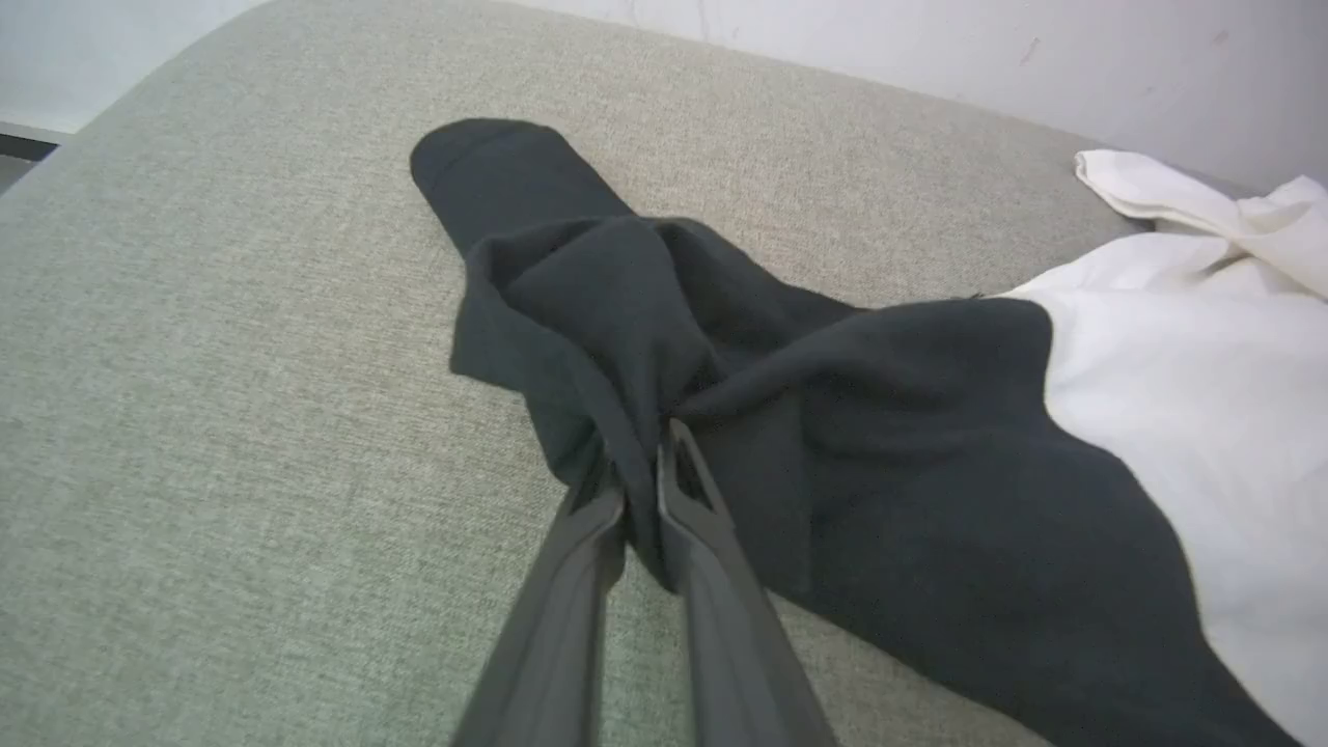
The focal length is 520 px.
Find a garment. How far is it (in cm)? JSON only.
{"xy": [951, 527], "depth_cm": 12.9}
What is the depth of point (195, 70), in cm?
25.7
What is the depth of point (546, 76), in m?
0.267
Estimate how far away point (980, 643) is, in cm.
12.2
